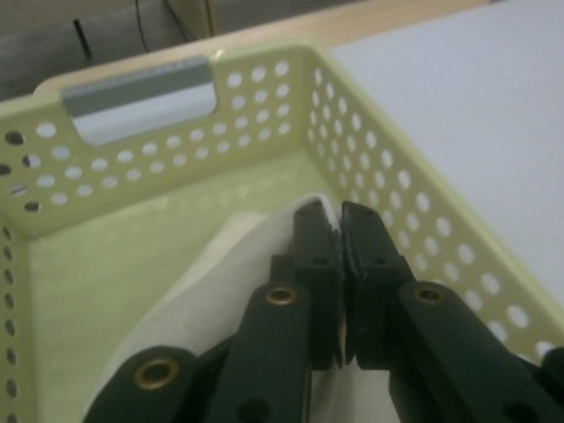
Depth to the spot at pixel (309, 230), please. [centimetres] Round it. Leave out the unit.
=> 9
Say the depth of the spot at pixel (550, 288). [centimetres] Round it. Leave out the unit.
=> 22
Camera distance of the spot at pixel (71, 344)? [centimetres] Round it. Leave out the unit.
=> 20
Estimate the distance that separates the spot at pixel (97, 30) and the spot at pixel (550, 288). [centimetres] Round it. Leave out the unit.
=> 177
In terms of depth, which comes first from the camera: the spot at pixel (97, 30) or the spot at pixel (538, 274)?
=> spot at pixel (538, 274)
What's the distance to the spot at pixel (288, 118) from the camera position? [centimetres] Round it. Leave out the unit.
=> 26
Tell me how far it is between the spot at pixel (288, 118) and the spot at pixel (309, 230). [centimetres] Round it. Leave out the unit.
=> 18
